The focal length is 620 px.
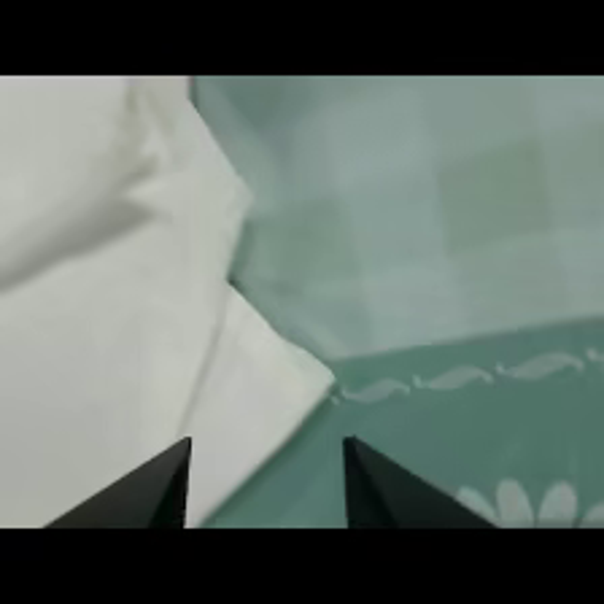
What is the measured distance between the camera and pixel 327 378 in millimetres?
305

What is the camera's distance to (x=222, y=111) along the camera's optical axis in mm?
289

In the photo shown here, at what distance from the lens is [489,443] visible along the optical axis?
0.28 metres

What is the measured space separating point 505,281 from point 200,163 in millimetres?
152

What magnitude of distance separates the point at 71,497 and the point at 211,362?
6.00 inches

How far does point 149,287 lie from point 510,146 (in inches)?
7.37

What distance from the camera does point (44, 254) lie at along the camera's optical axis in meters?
0.35

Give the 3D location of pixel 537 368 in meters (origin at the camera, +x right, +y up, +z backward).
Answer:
(0.118, -0.014, -0.265)

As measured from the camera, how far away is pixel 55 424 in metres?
0.39

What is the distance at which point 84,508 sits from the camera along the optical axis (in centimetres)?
13.8

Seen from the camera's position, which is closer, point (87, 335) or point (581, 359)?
point (581, 359)

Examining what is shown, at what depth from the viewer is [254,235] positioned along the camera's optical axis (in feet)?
0.99

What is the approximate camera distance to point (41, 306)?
36.5 centimetres

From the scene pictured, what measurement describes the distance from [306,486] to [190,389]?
8.1 cm

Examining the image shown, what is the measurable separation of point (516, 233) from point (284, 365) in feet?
0.41

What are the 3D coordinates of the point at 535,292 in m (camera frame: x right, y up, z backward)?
(0.114, 0.018, -0.258)

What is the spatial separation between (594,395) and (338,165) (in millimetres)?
146

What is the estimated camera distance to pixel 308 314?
0.984 feet

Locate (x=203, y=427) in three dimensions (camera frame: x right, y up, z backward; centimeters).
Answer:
(-3.3, -5.1, -34.3)

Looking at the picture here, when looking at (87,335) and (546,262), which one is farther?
(87,335)
